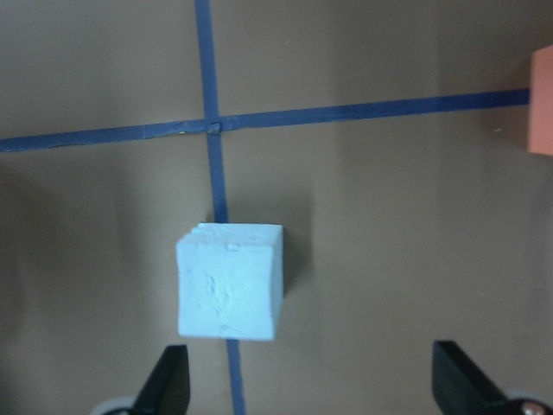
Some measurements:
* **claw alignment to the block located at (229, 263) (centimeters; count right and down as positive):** (-4.0, -1.7)
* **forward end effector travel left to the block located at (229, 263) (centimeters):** 7.6
